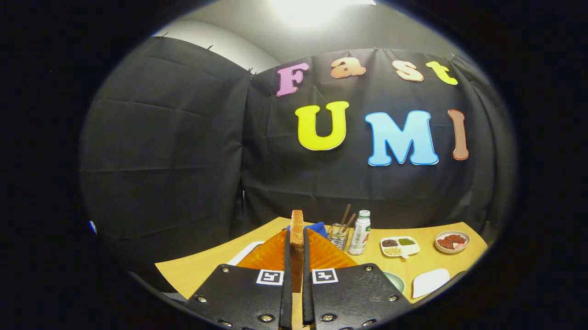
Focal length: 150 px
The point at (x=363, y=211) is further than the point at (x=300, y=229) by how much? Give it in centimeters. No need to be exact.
About 31 centimeters further away.

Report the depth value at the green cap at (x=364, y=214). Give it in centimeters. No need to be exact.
That's 44 centimeters.

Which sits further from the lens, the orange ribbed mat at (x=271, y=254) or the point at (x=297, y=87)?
Probably the point at (x=297, y=87).

